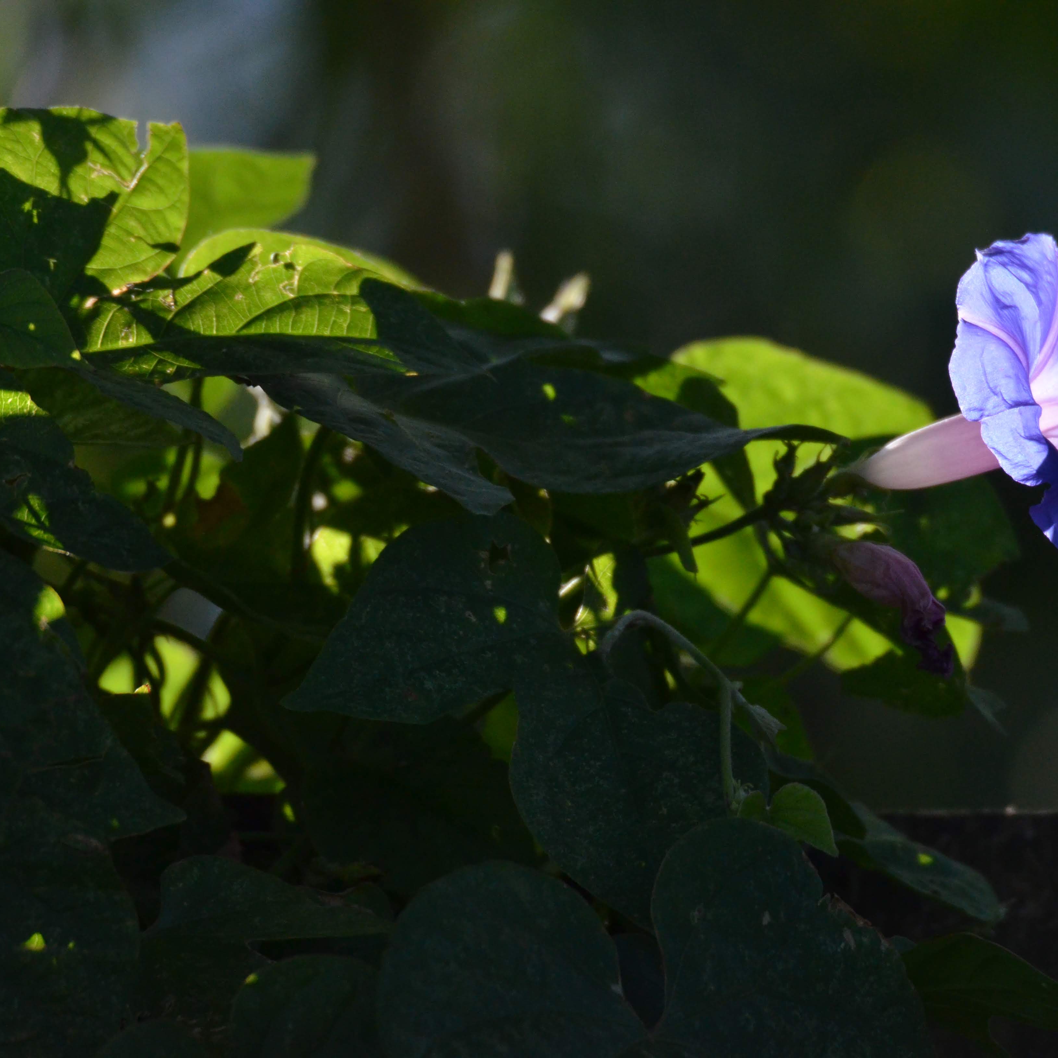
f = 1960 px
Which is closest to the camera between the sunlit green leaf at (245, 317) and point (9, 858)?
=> Point (9, 858)
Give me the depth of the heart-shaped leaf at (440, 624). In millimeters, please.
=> 346 millimeters
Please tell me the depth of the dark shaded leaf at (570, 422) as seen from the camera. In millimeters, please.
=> 395 millimeters
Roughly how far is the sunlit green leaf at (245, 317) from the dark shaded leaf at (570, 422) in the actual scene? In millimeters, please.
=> 67 millimeters
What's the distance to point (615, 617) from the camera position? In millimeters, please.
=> 385 millimeters
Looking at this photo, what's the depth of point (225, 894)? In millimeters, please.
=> 329 millimeters
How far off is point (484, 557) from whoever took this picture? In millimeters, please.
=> 356 millimeters
